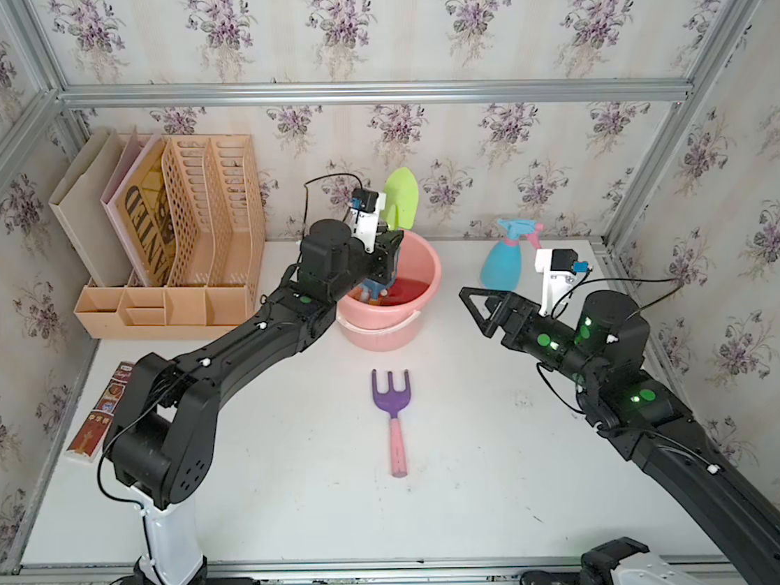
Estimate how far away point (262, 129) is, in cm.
105.9
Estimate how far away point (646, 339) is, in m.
0.547
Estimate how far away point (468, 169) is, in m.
1.144
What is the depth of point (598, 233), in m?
1.279
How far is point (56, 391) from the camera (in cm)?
98.8
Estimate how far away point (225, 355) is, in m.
0.547
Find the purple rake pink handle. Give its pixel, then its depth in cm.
(394, 399), 95.4 cm
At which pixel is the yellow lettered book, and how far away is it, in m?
(139, 207), 0.949 m
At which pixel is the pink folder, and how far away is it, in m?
(136, 153), 0.950 m
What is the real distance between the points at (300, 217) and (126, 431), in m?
0.791
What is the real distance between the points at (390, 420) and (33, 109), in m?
0.836
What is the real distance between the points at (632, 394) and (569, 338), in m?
0.097
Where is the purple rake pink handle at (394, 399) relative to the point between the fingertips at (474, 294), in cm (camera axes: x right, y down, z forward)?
-9.8, 19.9, 22.0
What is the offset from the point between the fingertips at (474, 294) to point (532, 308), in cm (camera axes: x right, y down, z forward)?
4.8, 1.6, -10.0
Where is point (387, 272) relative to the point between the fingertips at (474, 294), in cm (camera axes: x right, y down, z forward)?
-12.2, -3.3, 3.8
